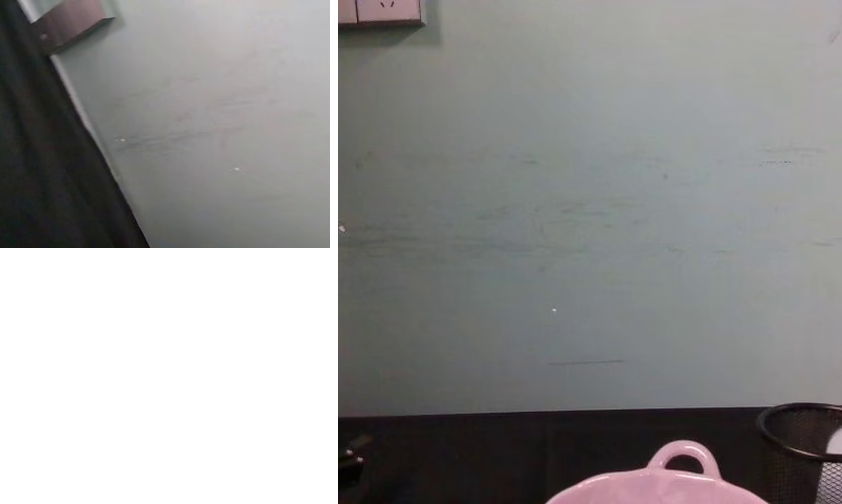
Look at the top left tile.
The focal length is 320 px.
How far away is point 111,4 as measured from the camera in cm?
78.8

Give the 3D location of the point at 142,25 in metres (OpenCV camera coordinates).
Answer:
(-0.050, -0.228, 0.766)

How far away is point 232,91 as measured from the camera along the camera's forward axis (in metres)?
0.702

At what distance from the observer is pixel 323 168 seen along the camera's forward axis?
0.649 m

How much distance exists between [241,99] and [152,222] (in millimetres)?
522

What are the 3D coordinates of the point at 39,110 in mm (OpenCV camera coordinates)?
(-354, -36, 931)

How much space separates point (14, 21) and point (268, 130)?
729mm

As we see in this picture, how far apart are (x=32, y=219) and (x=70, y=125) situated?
288 mm

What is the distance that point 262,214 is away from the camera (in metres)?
0.770

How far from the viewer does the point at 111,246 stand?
3.298ft

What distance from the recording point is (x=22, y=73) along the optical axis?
0.916 metres

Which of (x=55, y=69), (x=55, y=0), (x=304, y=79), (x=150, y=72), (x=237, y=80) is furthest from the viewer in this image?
(x=55, y=69)

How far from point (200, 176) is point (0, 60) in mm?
618

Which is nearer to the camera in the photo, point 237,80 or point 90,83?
point 237,80

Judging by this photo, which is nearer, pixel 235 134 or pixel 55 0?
pixel 235 134

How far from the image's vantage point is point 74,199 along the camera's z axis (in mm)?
973

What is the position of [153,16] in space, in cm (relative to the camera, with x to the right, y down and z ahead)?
(-2.5, -24.1, 74.2)

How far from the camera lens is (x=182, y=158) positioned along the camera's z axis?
84.6 cm

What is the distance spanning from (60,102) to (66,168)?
0.636ft

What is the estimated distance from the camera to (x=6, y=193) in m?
0.892

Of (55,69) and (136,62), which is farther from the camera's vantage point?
(55,69)

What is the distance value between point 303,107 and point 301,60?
9.4 centimetres

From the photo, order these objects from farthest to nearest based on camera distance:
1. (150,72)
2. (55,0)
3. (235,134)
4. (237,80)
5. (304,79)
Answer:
(55,0) > (150,72) > (235,134) > (237,80) > (304,79)
